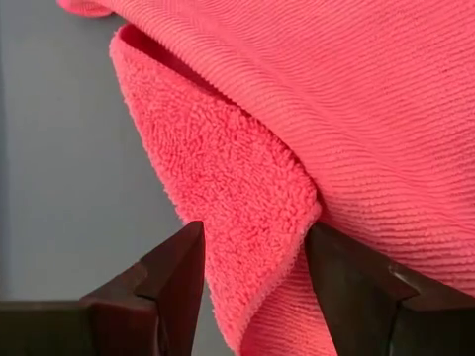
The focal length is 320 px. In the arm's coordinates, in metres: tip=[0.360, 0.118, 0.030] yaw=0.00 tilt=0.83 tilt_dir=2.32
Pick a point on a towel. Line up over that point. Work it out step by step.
Towel: at (232, 188)
Where the gripper would land: (254, 238)
Offset right in the image ~ -0.008 m
Offset up in the image ~ 0.018 m
Image right, in the arm's axes = (cos(yaw), sin(yaw)) = (cos(0.00), sin(0.00)) = (1.000, 0.000)
Image up, in the arm's axes = (-sin(yaw), cos(yaw)) = (0.000, 1.000)
Move = offset right * image right + offset up * image up = -0.008 * (1.000, 0.000) + 0.018 * (0.000, 1.000) = (-0.008, 0.018) m
Goal = tip + move = (0.360, 0.118) + (-0.008, 0.018) = (0.352, 0.136) m
Length of the move = sqrt((-0.008)**2 + 0.018**2) = 0.01970 m
Lined up already (within 0.02 m)? 0.01970 < 0.02, so yes
